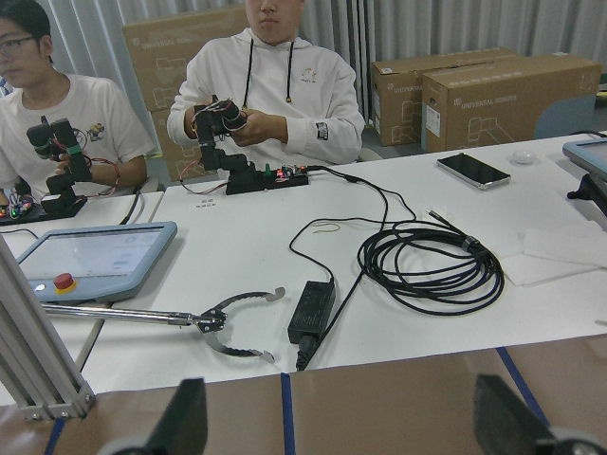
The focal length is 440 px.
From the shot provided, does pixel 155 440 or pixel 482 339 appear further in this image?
pixel 482 339

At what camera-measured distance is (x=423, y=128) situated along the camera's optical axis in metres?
2.832

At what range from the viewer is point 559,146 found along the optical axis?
1051mm

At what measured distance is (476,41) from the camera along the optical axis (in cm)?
310.6

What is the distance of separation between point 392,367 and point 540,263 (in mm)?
375

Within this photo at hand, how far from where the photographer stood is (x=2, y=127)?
1.297m

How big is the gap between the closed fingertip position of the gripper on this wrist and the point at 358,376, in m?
0.331

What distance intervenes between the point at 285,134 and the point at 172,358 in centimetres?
75.2

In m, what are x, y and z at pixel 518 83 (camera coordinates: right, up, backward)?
(1.175, 0.794, -2.431)

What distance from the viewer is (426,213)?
86.9 cm

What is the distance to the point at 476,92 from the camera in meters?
2.424

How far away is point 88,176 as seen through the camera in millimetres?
1074

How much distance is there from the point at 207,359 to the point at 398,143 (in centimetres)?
262.7

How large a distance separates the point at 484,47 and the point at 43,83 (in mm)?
2888

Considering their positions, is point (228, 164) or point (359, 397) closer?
point (359, 397)

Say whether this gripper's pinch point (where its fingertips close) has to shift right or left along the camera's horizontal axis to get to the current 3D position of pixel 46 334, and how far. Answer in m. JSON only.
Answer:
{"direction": "left", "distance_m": 0.261}

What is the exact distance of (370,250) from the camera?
76.7cm

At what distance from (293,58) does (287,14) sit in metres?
0.139

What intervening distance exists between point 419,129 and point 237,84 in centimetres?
189.9

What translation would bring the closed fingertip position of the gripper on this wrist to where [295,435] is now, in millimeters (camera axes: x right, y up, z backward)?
(-21, -143, -264)

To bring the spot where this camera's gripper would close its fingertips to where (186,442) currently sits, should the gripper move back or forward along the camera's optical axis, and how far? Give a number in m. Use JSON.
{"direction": "back", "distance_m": 0.038}

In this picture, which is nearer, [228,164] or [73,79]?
[228,164]

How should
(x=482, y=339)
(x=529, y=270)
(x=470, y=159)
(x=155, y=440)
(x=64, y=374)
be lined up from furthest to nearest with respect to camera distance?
(x=470, y=159), (x=529, y=270), (x=482, y=339), (x=64, y=374), (x=155, y=440)

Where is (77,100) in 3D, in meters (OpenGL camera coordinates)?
(-0.661, 0.370, -1.275)

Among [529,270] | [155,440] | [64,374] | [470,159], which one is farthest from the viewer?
[470,159]

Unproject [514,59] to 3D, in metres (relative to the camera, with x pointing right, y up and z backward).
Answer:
(1.307, 1.054, -2.752)

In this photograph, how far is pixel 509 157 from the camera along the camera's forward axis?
3.378 ft
